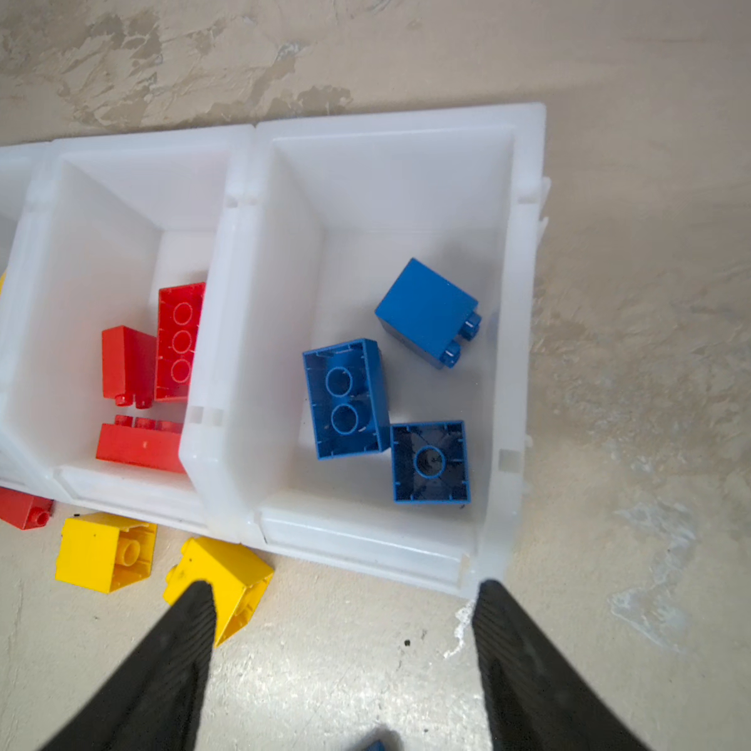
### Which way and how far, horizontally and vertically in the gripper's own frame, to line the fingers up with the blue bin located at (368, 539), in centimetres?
Right: 1 cm, then down: 5 cm.

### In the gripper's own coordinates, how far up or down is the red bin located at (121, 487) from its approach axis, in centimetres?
Down: 6 cm.

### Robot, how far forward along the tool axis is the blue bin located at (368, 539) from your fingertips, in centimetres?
7 cm.

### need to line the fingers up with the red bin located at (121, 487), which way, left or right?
Left.

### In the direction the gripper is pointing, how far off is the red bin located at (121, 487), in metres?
0.11 m.

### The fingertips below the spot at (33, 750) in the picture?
No.

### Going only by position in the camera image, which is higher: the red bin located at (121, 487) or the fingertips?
The red bin located at (121, 487).

